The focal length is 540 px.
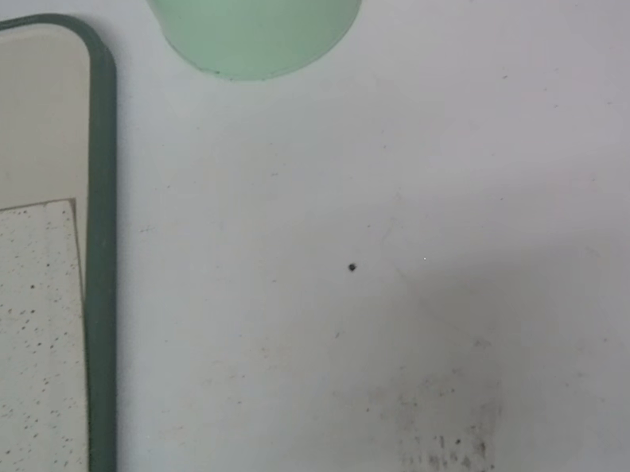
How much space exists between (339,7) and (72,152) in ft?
0.451

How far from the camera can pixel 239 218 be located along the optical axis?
0.776 feet

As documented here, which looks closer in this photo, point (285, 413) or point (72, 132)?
point (285, 413)

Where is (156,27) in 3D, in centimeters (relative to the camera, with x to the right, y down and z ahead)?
(-7.9, -10.1, 28.7)

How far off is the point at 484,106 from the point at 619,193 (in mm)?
70

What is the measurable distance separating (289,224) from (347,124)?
0.172 feet

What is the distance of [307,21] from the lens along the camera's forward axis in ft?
0.801

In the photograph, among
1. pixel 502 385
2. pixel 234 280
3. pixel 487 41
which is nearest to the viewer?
pixel 502 385

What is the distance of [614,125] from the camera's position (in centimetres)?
22.5

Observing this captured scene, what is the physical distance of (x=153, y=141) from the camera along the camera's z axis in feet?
0.849

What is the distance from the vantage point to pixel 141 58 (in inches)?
11.01

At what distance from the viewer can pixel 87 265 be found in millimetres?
236

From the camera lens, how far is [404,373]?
0.658 feet

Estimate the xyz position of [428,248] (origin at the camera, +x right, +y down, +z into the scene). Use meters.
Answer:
(0.048, 0.004, 0.218)

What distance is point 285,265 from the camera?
22.5 centimetres

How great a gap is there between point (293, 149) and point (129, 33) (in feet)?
0.367

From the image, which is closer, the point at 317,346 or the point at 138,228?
the point at 317,346

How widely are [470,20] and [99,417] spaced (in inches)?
9.10

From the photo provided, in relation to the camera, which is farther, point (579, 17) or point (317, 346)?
point (579, 17)

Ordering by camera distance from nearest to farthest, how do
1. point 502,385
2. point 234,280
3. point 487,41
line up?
point 502,385 → point 234,280 → point 487,41

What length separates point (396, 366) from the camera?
20.2 cm

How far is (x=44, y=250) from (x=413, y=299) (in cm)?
15.6

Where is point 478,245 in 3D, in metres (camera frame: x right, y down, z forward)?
(0.069, 0.003, 0.215)
